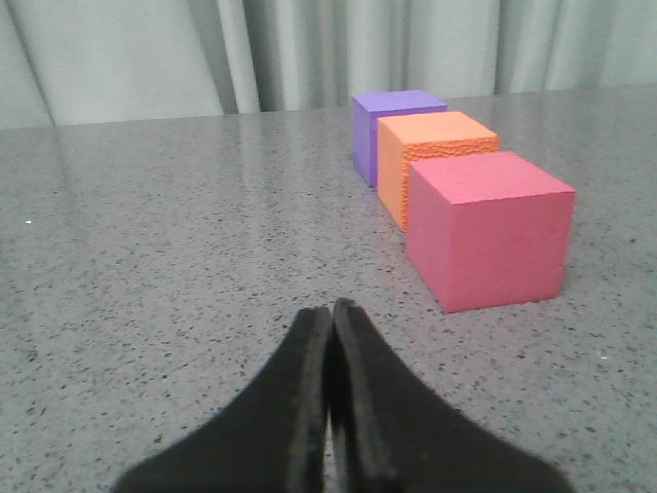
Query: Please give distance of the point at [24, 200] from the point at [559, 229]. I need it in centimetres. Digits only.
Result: 38.2
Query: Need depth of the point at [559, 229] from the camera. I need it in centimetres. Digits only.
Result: 23.7
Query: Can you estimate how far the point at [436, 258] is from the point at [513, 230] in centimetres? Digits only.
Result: 3.9
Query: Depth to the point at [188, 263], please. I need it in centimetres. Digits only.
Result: 29.9
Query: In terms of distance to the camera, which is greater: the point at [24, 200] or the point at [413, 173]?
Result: point at [24, 200]
